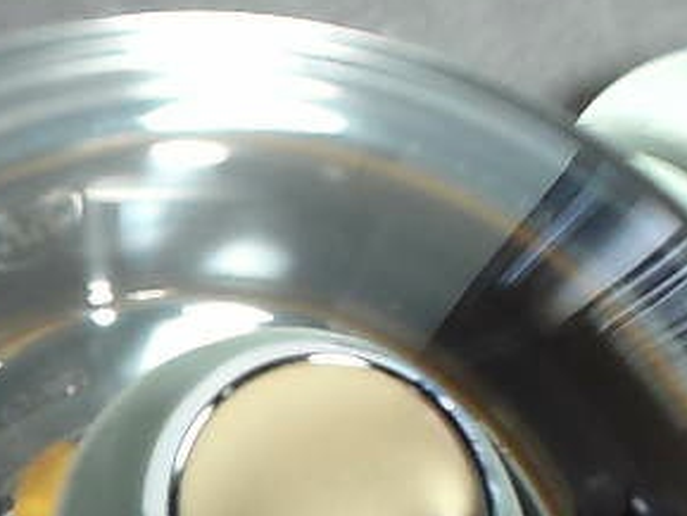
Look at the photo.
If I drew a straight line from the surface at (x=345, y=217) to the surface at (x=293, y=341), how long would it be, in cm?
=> Roughly 10.4 cm.
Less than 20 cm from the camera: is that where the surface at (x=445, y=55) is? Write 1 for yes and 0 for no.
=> 0
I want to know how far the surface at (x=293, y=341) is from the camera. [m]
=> It's about 0.151 m away.
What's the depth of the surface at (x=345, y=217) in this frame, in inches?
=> Depth: 10.0 in.
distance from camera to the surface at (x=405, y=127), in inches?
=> 9.5 in or so.
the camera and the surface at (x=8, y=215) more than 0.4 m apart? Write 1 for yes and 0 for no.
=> 0
